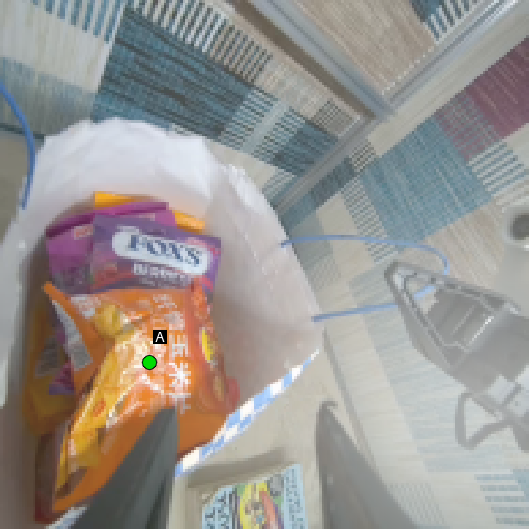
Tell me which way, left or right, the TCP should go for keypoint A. Should be left.
